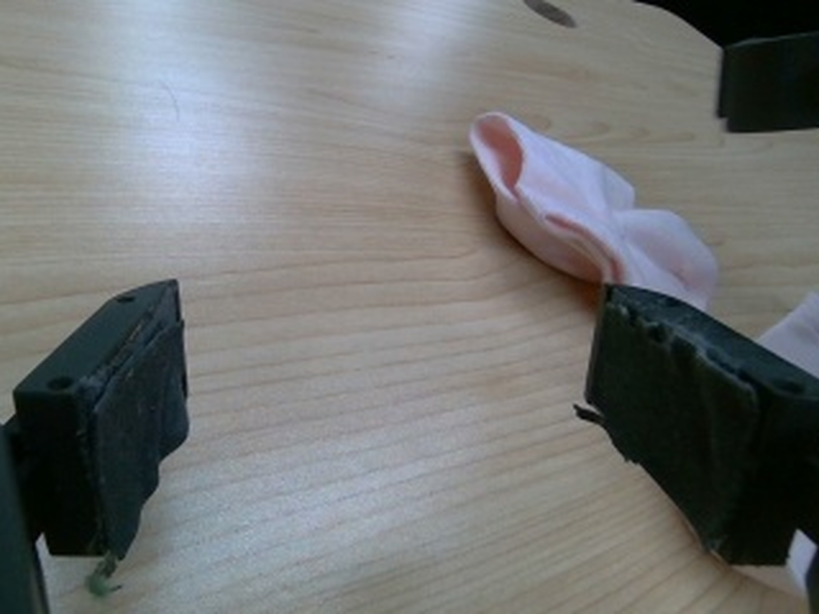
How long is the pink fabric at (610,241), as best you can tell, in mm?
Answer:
96mm
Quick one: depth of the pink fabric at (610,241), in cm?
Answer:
18.9cm
